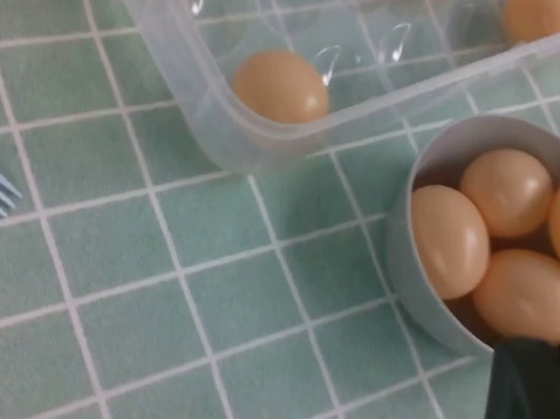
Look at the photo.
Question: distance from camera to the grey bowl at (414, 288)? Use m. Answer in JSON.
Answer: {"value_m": 0.302}

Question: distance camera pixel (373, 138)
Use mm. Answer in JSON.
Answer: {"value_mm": 351}

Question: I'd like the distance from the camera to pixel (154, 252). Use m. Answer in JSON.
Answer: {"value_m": 0.294}

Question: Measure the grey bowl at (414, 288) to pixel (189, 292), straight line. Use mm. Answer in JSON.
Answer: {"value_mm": 95}

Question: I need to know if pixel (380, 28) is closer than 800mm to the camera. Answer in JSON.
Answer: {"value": true}

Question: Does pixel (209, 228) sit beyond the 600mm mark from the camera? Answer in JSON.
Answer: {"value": false}

